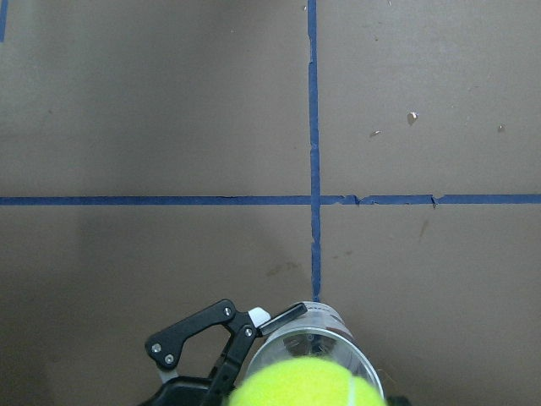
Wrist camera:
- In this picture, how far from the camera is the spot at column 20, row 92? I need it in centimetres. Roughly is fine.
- 48 centimetres
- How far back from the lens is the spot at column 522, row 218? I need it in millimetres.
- 408 millimetres
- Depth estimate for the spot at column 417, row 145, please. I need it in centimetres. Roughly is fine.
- 43 centimetres
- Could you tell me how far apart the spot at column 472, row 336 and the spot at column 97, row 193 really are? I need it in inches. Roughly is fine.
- 17 inches
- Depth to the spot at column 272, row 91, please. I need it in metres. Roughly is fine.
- 0.45 metres
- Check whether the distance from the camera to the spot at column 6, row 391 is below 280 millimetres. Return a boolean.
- False
